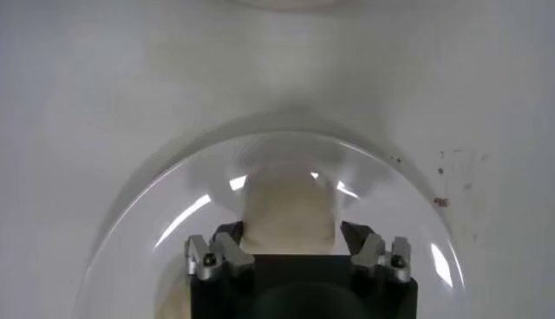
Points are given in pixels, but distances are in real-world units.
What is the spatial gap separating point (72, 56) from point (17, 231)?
0.15 metres

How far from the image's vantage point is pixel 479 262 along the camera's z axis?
0.27 meters

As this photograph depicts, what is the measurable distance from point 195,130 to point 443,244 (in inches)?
9.40

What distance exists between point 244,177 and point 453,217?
19.8 cm

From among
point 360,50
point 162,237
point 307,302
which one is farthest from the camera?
point 360,50

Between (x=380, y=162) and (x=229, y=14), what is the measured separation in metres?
0.19

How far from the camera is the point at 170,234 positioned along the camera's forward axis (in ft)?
0.75

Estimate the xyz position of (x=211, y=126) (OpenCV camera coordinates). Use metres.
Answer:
(-0.060, -0.030, 0.247)

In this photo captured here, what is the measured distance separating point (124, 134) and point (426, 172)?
0.27 meters

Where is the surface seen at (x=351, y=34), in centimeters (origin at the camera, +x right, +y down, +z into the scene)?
(6.6, -11.8, 26.3)

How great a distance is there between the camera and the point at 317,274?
147 mm

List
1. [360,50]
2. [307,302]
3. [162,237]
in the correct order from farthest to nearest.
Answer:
[360,50], [162,237], [307,302]

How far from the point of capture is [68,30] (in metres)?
0.24

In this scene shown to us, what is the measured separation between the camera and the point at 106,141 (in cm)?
23.8

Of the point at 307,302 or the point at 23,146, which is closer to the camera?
the point at 307,302

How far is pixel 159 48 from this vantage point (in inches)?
9.68

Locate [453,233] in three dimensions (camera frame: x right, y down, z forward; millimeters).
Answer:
(162, 68, 265)

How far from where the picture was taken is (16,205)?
0.23 metres

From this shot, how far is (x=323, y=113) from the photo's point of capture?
0.26 metres

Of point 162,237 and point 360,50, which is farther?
point 360,50

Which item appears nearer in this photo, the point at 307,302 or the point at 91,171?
the point at 307,302

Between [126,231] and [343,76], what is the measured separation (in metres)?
0.23

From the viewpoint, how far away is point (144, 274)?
22.5cm
